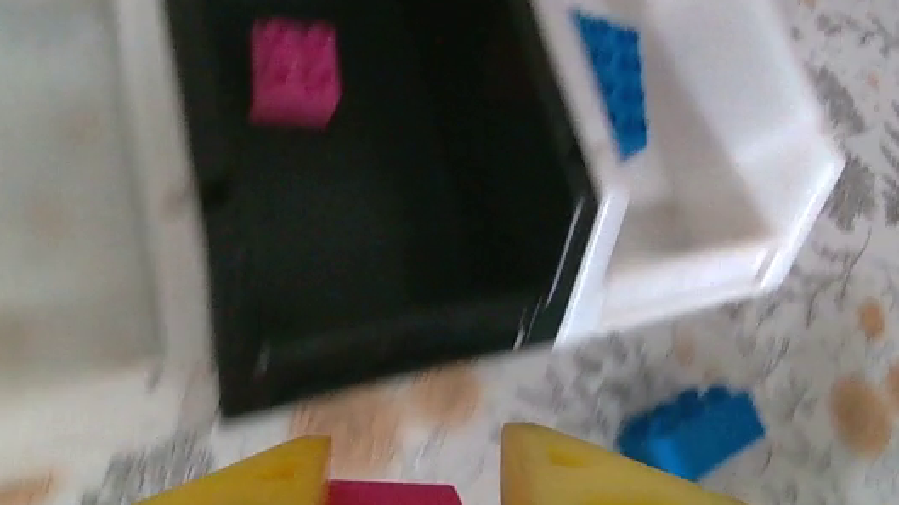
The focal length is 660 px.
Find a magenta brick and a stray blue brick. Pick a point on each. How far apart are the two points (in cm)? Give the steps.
Magenta brick: at (294, 58), depth: about 24.9 cm
Stray blue brick: at (695, 432), depth: about 25.1 cm
Gap across the image: about 20.8 cm
Depth gap = 25.1 - 24.9 = 0.2 cm
Total distance = sqrt(gap across the image^2 + depth gap^2) = sqrt(20.8^2 + 0.2^2) = 20.8 cm
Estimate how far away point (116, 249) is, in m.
0.226
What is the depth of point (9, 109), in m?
0.228
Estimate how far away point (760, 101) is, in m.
0.274
